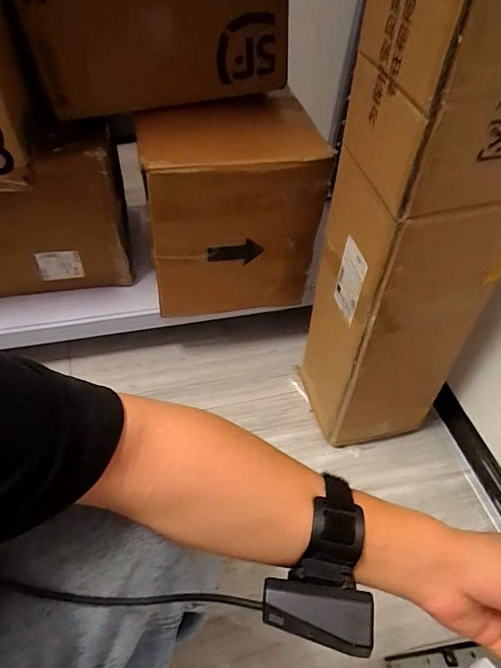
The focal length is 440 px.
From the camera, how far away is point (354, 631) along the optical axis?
0.870ft

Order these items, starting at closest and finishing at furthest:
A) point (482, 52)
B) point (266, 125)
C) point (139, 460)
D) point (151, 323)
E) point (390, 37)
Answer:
point (139, 460), point (482, 52), point (390, 37), point (266, 125), point (151, 323)

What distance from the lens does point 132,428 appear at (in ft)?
0.936

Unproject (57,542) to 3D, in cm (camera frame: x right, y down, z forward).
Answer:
(-14.4, 15.5, 32.4)

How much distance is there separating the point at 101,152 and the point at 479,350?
760 millimetres

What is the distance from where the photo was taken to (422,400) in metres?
0.808

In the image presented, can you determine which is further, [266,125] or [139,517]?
[266,125]

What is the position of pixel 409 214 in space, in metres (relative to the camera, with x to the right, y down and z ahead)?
(0.178, -0.133, 0.485)

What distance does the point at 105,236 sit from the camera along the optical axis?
84.0 cm

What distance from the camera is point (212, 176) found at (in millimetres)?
677

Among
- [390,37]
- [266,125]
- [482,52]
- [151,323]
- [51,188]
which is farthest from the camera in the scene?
[151,323]

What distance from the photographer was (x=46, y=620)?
31.5 cm

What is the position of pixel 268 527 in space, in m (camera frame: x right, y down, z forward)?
(0.012, 0.129, 0.290)

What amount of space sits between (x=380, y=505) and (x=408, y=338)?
399mm

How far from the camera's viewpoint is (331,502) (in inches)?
11.63

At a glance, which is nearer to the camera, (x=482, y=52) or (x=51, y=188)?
(x=482, y=52)

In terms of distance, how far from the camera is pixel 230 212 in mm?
734

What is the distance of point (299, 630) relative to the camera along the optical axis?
273 mm

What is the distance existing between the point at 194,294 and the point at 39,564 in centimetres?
60.4

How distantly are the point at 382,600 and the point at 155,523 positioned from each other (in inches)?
21.79

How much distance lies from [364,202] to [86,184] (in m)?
0.463

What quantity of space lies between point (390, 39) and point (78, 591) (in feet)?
1.924

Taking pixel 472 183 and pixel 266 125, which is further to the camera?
pixel 266 125
